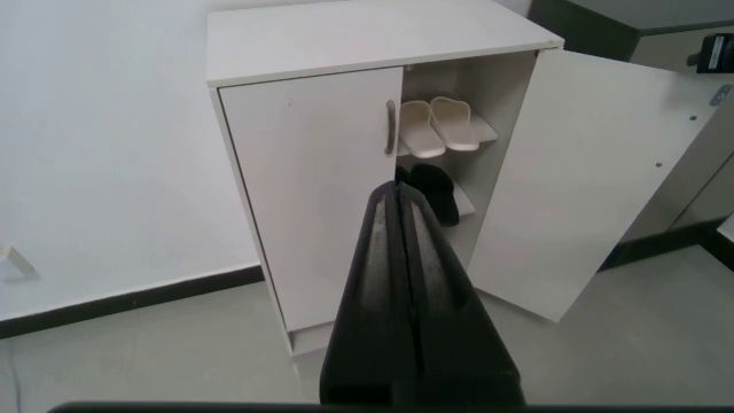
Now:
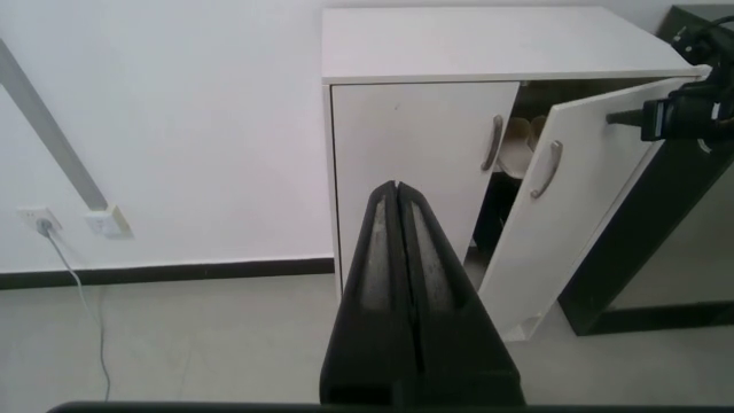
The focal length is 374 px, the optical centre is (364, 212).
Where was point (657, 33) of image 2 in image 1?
[527, 15]
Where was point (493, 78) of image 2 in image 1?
[378, 66]
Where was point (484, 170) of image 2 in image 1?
[388, 154]
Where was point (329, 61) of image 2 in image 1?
[213, 64]
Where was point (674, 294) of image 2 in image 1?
hidden
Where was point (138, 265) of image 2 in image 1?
[53, 307]
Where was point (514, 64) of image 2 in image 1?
[397, 50]
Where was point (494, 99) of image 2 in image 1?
[382, 85]
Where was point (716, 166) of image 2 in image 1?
hidden
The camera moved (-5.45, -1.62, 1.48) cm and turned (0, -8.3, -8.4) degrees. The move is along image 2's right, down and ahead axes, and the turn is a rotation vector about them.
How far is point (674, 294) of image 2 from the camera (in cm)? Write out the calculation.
Same point in image 1: hidden, so can't triangulate
Depth by eye ≈ 106.7 cm
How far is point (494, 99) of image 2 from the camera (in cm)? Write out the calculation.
Same point in image 1: (382, 85)
Lens distortion: small
With the camera's turn undone = (382, 85) rotated by (0, 8.3, 8.4) degrees = (456, 90)
Shift in x = 456 - 494 = -38 px
Pixels from centre = 456 - 364 = 92 px
Depth = (focal length * move right - pixels from centre * move ahead) / shift = (374 * (-5.45) - 92 * 1.48) / (-38) = (-2038.3 - 136.16) / (-38) = -2174.46 / (-38) = 57.2 cm
